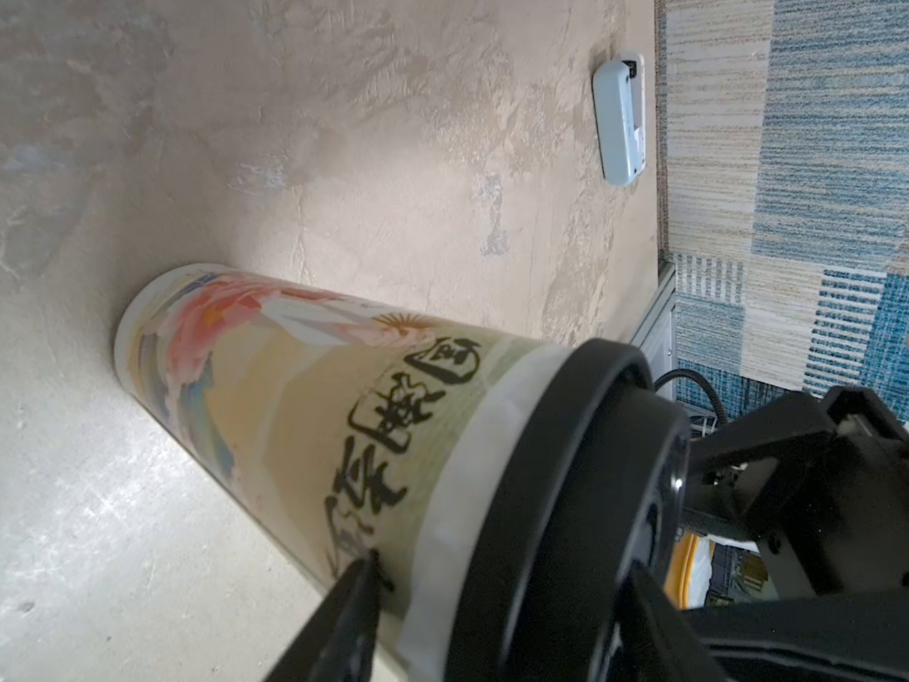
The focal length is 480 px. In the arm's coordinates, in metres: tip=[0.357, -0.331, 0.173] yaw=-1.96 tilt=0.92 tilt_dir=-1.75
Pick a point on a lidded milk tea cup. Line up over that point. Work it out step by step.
Lidded milk tea cup: pixel (295, 418)
Where the gripper would land: (183, 375)
Offset right in the picture ≈ -0.011 m (measured parallel to the ground, though from here the point appears right of the landing spot)
Offset up in the picture ≈ 0.022 m (measured parallel to the ground, though from here the point appears below the landing spot)
Picture right, in the arm's axes = (cos(yaw), sin(yaw)) = (cos(-1.96), sin(-1.96)) = (-0.379, -0.925)
Picture up, in the arm's axes = (-sin(yaw), cos(yaw)) = (0.925, -0.379)
Move = offset right × picture right + offset up × picture up = -0.011 × (-0.379, -0.925) + 0.022 × (0.925, -0.379) = (0.025, 0.002) m
Target = tip + move = (0.357, -0.331) + (0.025, 0.002) = (0.382, -0.329) m
Distance to move = √(0.025² + 0.002²) = 0.025 m
Lined up before moving (within 0.02 m)? 0.025 ≥ 0.02, so no
